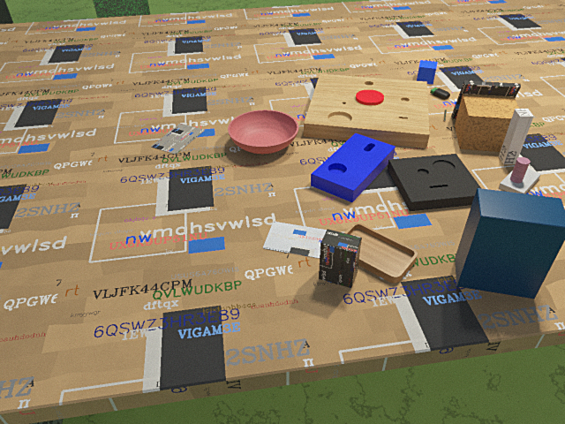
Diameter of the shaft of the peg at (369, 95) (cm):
5.1
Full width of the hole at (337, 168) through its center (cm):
2.8
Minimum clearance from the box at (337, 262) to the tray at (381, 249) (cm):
1.3
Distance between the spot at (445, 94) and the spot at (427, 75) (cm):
7.4
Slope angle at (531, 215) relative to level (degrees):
0
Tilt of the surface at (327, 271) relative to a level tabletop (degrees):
90
